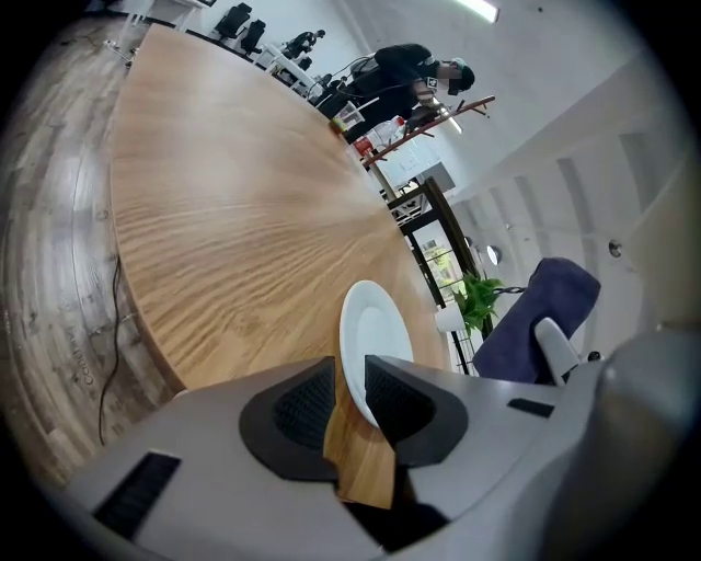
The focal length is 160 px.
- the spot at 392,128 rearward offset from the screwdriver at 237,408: Not in this picture.
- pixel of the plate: 372,328
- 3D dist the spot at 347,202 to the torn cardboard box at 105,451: Not in the image.
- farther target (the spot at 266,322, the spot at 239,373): The spot at 266,322.
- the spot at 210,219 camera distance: 0.08 meters.
